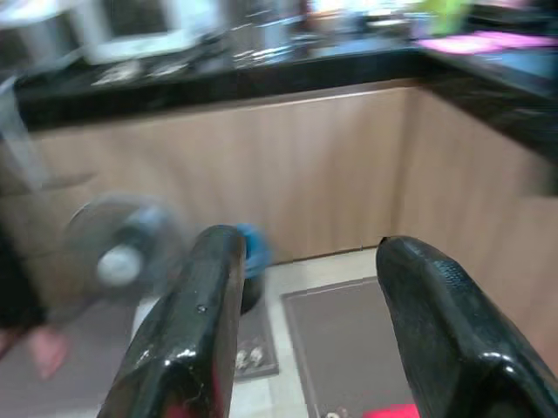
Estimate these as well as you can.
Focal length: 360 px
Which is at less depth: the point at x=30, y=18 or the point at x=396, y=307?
Closer: the point at x=396, y=307

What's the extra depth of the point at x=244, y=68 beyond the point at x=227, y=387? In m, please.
0.824 metres farther.

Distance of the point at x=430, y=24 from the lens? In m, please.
Maybe 1.047 metres.

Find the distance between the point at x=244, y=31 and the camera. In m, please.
Estimated at 1.016 metres.

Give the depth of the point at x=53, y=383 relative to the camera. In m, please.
The point at x=53, y=383 sits about 0.963 metres away.

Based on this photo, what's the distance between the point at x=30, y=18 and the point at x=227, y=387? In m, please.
Straight line: 1.141 metres.

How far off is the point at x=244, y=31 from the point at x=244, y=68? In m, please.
About 0.202 metres, straight-line.

